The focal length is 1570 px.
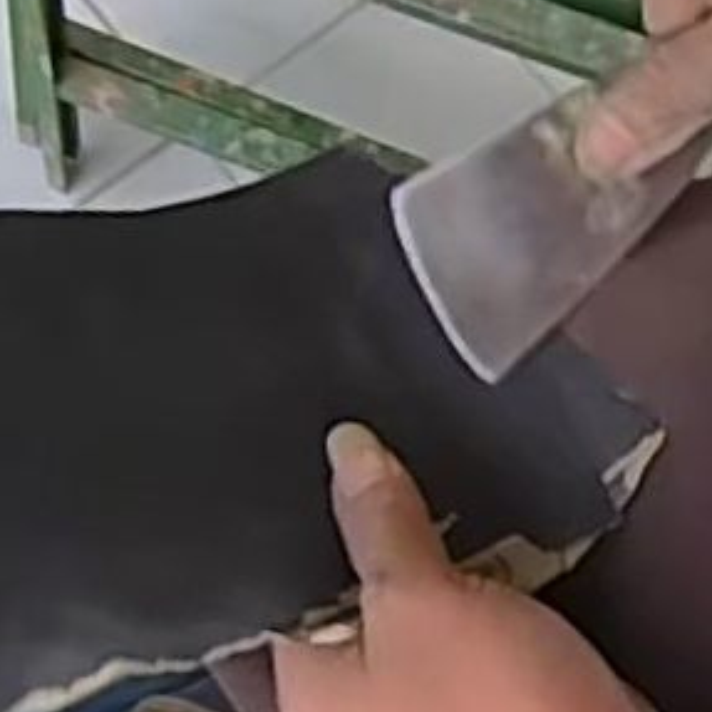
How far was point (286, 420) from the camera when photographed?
40.5 cm

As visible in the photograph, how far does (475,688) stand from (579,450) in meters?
0.091

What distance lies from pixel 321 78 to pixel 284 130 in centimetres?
18.9

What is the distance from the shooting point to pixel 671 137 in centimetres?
41.0

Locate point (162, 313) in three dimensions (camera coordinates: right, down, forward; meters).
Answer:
(-0.053, -0.011, 0.426)

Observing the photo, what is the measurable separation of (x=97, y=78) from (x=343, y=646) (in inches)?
40.80

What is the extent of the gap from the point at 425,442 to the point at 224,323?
0.210 feet

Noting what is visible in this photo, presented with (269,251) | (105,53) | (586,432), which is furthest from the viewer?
(105,53)

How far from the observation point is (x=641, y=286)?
16.02 inches

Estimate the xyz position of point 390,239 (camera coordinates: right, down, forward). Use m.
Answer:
(0.010, -0.033, 0.453)

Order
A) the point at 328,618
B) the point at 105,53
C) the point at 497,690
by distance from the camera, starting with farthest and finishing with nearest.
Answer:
1. the point at 105,53
2. the point at 328,618
3. the point at 497,690

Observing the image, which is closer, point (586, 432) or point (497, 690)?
point (497, 690)

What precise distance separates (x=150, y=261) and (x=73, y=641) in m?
0.132

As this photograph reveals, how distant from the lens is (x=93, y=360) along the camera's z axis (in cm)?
41.1

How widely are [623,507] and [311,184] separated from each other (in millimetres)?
140

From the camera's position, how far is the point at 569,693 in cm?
32.6

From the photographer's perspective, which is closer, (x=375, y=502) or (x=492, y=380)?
(x=375, y=502)

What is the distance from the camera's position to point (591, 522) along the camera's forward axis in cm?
39.3

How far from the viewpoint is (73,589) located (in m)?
0.348

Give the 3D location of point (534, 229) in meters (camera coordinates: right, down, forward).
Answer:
(0.048, -0.034, 0.433)

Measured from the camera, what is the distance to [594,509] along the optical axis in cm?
39.5

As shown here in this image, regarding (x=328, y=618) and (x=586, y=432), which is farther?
(x=586, y=432)

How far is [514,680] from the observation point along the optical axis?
0.328 metres
